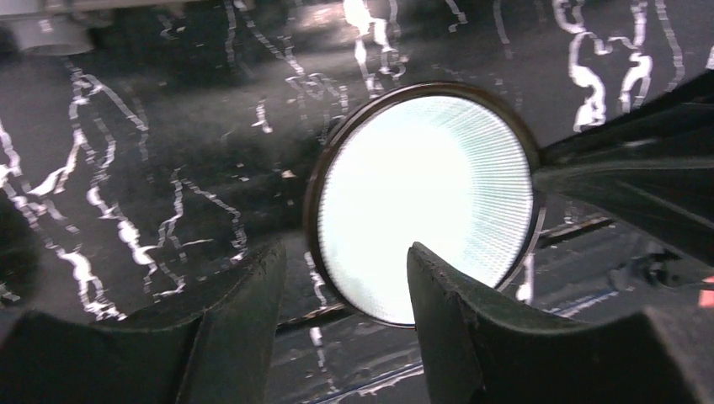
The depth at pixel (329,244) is 16 centimetres.
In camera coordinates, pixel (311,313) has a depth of 25 centimetres.
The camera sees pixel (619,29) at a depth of 24 centimetres.
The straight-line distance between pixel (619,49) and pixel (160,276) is 34 centimetres.
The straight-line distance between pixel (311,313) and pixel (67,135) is 18 centimetres.
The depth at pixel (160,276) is 22 centimetres.
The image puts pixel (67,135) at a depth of 19 centimetres.
